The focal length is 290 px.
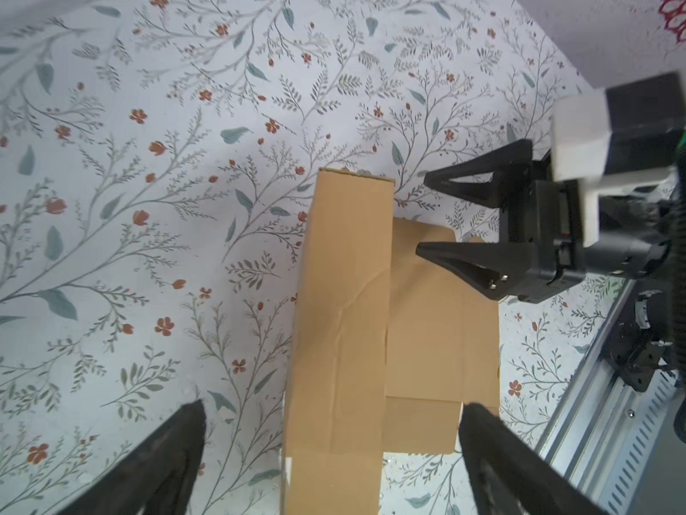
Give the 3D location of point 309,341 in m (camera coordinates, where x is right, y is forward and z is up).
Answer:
(-0.018, 0.150, -0.041)

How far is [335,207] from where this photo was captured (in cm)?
17.0

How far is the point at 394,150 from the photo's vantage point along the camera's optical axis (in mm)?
365

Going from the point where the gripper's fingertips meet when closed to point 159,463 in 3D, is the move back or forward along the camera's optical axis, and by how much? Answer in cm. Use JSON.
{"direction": "back", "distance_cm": 2.5}

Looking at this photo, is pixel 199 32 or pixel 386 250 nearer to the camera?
pixel 386 250

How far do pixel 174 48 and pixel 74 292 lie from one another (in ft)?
0.86

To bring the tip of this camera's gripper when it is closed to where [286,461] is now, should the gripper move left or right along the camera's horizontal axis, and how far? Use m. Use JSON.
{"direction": "left", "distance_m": 0.025}

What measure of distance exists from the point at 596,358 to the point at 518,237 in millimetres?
298

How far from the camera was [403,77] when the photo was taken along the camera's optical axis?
391mm

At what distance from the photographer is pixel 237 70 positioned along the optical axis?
1.089 feet

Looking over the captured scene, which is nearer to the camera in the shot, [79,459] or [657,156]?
[657,156]

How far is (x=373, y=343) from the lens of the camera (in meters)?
0.15

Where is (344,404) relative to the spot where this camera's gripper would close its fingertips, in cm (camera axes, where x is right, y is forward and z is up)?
(0.2, 5.1, -2.0)

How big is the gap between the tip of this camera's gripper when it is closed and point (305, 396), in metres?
0.05

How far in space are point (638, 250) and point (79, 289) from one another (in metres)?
0.44

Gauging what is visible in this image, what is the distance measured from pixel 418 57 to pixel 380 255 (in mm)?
363

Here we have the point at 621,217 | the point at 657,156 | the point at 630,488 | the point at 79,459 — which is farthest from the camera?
the point at 630,488

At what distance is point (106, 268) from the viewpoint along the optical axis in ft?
0.87

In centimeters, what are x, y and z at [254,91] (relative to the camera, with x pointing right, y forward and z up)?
(-10.3, 33.2, 18.2)

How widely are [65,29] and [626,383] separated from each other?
0.77 metres

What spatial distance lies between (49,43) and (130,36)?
0.249 ft

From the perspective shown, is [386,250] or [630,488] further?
[630,488]

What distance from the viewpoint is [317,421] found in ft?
0.47

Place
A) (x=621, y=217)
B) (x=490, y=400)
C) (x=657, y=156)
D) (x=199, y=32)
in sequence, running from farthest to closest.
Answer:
(x=199, y=32), (x=490, y=400), (x=621, y=217), (x=657, y=156)

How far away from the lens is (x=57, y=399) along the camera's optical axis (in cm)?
23.9

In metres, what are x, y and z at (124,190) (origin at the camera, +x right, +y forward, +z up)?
(-0.216, 0.280, 0.062)

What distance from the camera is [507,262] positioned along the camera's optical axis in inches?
7.51
